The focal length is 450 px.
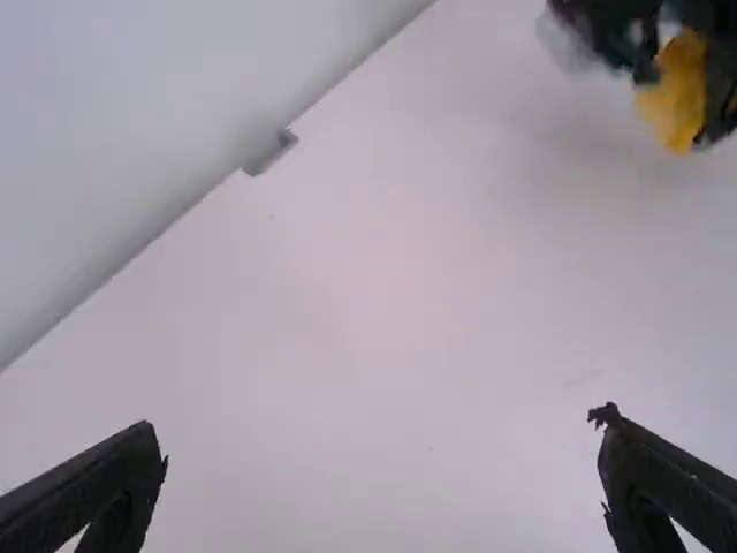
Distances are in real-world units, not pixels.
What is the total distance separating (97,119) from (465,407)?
38.5cm

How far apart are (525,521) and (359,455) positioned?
0.11m

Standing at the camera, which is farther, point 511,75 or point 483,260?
point 511,75

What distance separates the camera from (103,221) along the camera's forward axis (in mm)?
435

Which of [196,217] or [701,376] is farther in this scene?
[196,217]

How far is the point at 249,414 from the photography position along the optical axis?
336 mm

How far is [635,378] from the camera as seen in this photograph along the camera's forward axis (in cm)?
28.6

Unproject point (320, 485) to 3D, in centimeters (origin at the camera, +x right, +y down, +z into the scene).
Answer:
(-3.9, 13.6, 29.8)

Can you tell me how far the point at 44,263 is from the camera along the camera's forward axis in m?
0.42

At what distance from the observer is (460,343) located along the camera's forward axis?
32.5 cm

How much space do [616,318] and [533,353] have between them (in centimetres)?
6.2

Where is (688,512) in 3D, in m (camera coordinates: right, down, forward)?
(0.048, 0.036, 0.068)

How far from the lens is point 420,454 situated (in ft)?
0.96

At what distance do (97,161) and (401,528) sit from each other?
15.51 inches

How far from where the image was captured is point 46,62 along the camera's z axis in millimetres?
342

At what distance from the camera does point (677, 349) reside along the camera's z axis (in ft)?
0.95

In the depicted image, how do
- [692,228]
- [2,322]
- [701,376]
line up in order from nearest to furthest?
[701,376] < [692,228] < [2,322]
